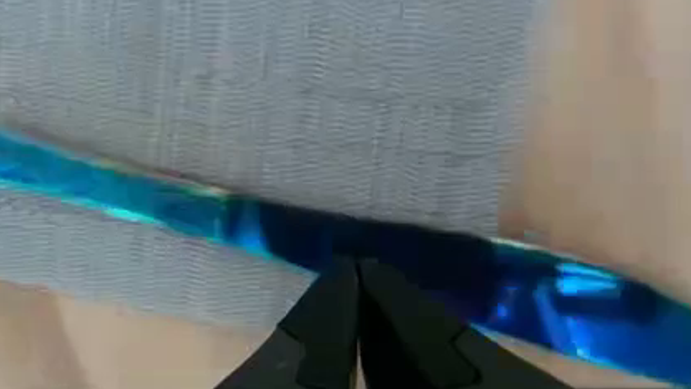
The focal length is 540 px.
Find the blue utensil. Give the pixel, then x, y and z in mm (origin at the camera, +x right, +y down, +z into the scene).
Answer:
[281, 230], at (-14, 8, 115)

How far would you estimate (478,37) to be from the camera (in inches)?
4.20

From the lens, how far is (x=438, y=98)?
4.30 inches

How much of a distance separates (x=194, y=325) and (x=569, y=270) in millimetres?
82

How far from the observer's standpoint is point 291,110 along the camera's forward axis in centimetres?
11.1

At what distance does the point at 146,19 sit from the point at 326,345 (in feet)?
0.26

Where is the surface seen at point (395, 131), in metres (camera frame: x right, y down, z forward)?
(0.010, -0.013, 0.111)

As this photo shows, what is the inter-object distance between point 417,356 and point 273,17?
2.84 inches

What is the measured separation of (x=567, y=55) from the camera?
107mm

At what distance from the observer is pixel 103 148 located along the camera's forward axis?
11.4 centimetres

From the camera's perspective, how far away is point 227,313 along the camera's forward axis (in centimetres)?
12.0

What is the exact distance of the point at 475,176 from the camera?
0.11 meters

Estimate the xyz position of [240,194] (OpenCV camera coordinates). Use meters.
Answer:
(-0.023, 0.000, 0.114)

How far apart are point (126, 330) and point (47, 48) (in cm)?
6.5

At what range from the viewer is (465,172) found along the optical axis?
0.366 ft
